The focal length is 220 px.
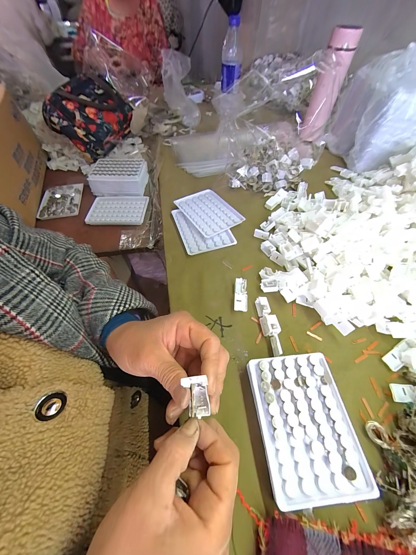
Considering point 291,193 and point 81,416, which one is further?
point 291,193

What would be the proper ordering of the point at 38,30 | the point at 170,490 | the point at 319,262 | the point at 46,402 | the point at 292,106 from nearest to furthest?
1. the point at 170,490
2. the point at 46,402
3. the point at 319,262
4. the point at 292,106
5. the point at 38,30

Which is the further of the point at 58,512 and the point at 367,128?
the point at 367,128

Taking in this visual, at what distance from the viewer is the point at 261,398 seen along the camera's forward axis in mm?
247

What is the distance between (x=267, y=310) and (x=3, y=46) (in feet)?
3.384

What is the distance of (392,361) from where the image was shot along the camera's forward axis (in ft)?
0.919

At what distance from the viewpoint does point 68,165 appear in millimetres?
635

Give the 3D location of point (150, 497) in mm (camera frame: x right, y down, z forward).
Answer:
(-35, 135, 133)

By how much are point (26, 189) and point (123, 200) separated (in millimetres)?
208

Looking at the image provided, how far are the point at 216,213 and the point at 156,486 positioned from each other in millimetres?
402

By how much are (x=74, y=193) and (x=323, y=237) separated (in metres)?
0.586

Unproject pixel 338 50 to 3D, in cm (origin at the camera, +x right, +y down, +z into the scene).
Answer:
(30.3, -52.7, 50.0)

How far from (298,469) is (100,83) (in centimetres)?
95.6

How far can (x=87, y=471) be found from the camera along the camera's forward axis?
0.577 ft

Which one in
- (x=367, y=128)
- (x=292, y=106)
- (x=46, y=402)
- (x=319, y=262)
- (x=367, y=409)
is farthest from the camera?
(x=292, y=106)

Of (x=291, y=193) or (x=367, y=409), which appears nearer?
(x=367, y=409)

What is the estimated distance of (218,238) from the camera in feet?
1.340

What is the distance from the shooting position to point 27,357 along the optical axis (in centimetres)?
17.9

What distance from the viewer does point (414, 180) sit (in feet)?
1.338

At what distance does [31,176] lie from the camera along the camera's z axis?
52.5 centimetres

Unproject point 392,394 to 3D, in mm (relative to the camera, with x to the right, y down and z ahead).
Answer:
(219, 139, 256)

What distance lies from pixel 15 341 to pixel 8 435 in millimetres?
67

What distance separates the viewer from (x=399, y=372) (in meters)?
0.274
